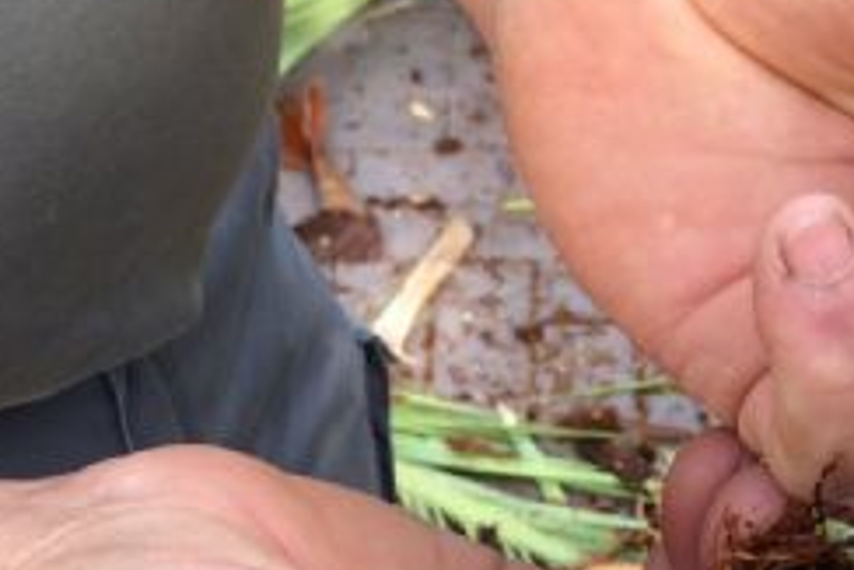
the wood chip at pixel (421, 285) depth from viewpoint - 1295mm
range to the point at (460, 131) - 1376mm
the point at (848, 442) depth - 683mm
distance from camera to the point at (645, 43) - 726mm
depth at the point at (299, 337) - 963mm
